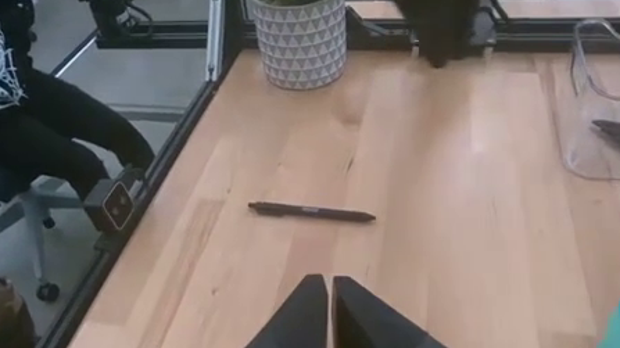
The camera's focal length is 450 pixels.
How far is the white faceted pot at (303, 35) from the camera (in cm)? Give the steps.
Physical span ≈ 12.6 cm
Edges: (259, 44), (346, 35)
Apparent span = √((346 - 259)² + (44 - 35)²) = 87 px
Depth = focal length × physical span / apparent span = 450 × 12.6 / 87 = 65.2 cm
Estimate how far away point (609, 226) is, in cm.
44.7
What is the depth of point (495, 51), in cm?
68.8
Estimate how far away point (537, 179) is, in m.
0.501
